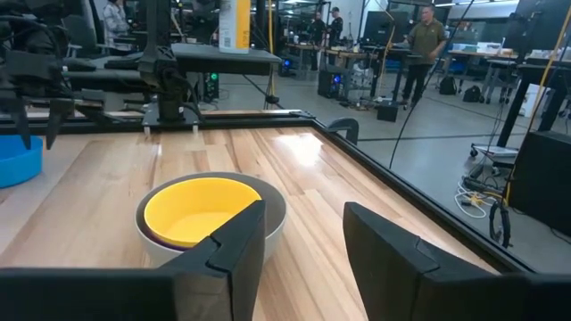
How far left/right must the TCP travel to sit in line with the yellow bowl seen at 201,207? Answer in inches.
left 4.5 inches

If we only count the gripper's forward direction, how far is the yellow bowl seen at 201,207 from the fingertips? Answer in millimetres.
223 millimetres

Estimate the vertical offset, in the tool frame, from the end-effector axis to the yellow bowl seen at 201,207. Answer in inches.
down 4.9 inches

